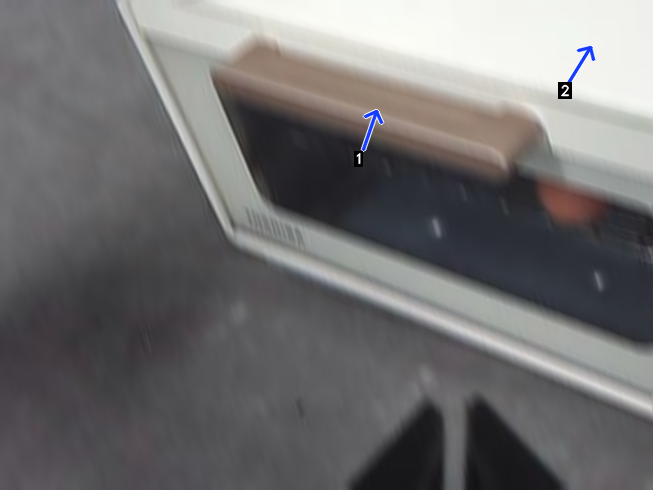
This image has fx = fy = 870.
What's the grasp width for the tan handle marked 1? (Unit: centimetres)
2.5 centimetres
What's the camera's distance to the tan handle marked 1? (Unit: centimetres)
32.5 centimetres
